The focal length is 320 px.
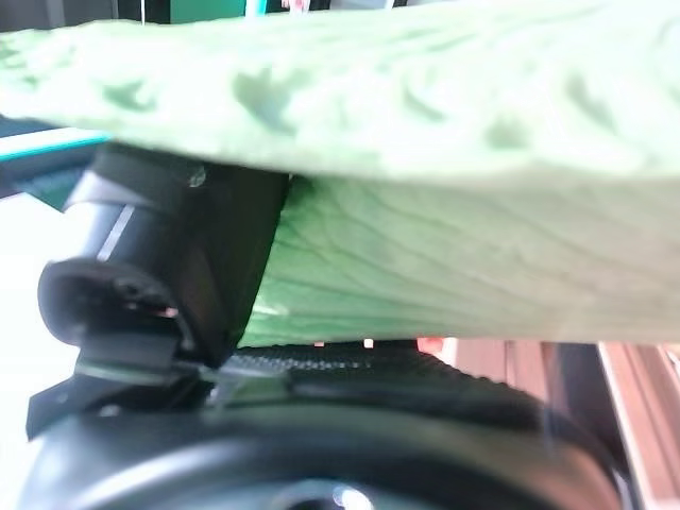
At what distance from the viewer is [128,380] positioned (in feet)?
0.169

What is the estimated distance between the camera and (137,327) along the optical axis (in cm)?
5.5

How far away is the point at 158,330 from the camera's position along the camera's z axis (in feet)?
0.180

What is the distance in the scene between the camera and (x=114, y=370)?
0.052 meters

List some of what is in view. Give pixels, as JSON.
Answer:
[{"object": "cabbage", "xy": [446, 265]}]
